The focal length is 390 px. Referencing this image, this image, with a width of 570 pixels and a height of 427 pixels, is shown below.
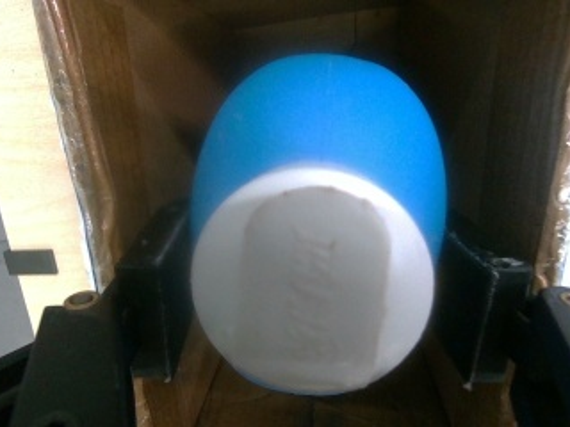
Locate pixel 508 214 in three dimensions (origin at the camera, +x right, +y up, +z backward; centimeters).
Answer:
(4.4, 0.0, -7.9)

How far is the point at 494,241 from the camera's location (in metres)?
0.082

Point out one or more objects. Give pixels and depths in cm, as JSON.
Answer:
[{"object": "blue cup", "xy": [325, 178], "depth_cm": 6.5}]

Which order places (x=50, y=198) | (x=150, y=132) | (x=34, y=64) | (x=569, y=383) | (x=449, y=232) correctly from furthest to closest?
1. (x=50, y=198)
2. (x=34, y=64)
3. (x=150, y=132)
4. (x=449, y=232)
5. (x=569, y=383)

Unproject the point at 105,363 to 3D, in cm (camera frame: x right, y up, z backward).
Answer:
(-2.6, -2.2, -5.6)

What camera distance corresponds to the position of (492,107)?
104 millimetres

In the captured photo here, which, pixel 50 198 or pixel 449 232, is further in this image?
pixel 50 198

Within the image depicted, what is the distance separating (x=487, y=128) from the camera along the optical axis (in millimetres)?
107

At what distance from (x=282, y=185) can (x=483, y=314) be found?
0.046 m

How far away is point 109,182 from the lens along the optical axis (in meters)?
0.090

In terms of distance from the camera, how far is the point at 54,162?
0.921 feet

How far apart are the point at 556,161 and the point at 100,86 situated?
98 millimetres

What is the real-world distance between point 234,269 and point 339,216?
21 millimetres

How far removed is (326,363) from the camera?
0.072m

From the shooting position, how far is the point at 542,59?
8.1cm

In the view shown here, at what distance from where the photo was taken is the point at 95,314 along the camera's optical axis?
0.213 feet

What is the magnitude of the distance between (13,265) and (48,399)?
0.327 meters

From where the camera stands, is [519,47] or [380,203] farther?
[519,47]
